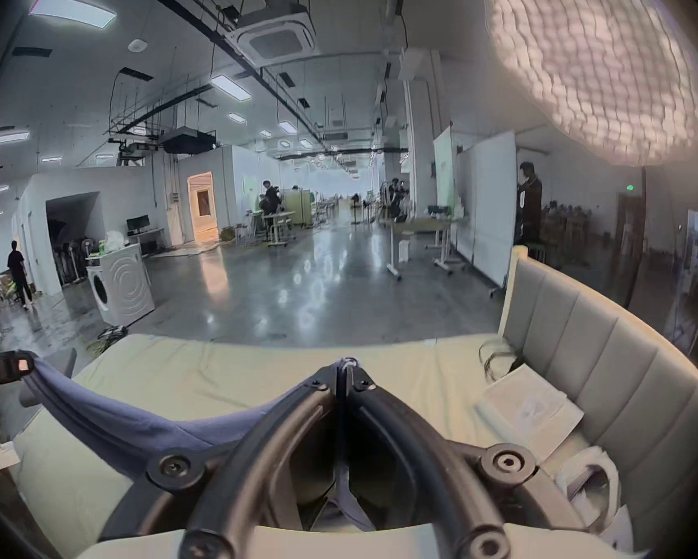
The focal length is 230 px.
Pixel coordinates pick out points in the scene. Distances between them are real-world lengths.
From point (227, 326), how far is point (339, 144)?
19.168 ft

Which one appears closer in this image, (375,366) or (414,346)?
(375,366)

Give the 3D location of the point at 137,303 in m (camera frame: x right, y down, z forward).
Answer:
(-2.467, 0.306, 1.999)

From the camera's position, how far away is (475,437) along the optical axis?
469mm

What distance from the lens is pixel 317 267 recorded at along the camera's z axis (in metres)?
3.429

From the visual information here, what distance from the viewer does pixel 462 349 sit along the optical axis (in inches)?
32.24

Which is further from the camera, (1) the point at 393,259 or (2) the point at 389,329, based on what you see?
(1) the point at 393,259

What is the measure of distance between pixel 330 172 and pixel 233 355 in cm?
587.6

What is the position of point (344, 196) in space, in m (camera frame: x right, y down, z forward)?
(-0.110, -2.198, 5.967)

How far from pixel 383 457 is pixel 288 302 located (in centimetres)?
241.7

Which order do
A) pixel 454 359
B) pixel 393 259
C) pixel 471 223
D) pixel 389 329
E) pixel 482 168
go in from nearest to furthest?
pixel 454 359, pixel 389 329, pixel 482 168, pixel 471 223, pixel 393 259

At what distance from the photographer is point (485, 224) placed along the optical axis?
2.532m

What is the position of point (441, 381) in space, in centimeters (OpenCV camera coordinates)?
(30.3, 33.2, 68.7)

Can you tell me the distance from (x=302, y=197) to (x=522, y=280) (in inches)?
222.14

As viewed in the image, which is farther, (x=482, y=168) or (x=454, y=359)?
(x=482, y=168)

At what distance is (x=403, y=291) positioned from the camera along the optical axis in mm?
2540

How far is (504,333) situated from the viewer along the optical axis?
0.822m

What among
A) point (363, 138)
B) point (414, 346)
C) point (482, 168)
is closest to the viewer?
point (414, 346)

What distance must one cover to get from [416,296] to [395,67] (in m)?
4.447

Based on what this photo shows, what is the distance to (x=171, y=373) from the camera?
2.344 feet

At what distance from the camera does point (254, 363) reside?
32.23 inches

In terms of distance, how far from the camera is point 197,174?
5532 millimetres

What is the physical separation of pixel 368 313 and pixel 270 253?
2.994m
